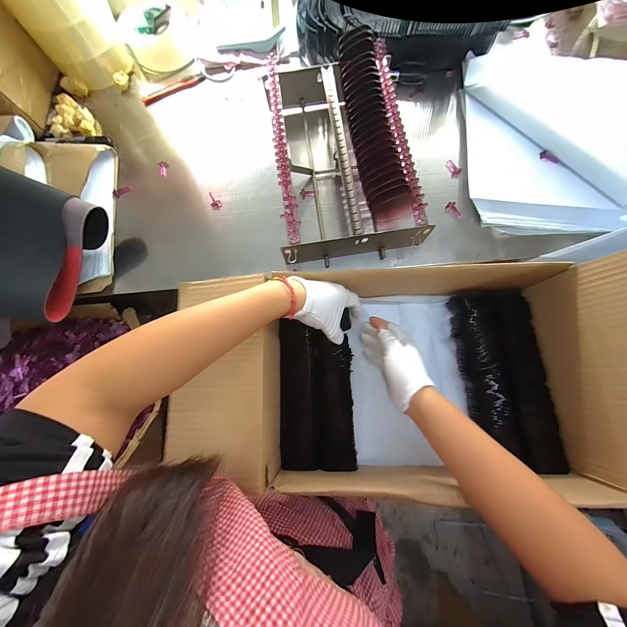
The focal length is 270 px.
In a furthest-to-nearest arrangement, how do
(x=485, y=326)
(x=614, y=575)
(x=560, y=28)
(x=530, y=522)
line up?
(x=560, y=28) → (x=485, y=326) → (x=530, y=522) → (x=614, y=575)

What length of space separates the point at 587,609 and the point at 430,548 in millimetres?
1180

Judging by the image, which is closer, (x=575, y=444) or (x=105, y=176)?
(x=575, y=444)

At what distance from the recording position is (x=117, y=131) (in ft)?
1.82

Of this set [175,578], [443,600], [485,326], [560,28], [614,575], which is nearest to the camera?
[175,578]

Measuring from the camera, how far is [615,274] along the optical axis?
1.038ft

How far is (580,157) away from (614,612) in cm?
53.7

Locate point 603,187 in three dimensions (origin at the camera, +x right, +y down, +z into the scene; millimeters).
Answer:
(437, -189, 402)

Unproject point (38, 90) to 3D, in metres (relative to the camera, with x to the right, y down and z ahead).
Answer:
(-0.510, -0.415, 0.496)

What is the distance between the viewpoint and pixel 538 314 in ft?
1.34

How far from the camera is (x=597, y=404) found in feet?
1.07

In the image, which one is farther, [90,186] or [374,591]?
[90,186]

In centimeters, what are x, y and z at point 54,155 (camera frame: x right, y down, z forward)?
(-44.4, -27.1, 45.7)

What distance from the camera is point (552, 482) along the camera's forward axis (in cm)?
35.0

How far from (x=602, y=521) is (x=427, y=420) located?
1.36m

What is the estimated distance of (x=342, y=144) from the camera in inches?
15.48

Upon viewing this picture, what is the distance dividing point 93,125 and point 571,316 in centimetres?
83.8

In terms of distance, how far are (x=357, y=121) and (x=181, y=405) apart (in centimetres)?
45.5

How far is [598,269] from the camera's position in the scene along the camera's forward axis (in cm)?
33.1

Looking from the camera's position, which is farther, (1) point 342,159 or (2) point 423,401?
(1) point 342,159

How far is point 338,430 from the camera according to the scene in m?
0.39

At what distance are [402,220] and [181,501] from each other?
1.259 ft

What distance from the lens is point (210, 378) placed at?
351 mm
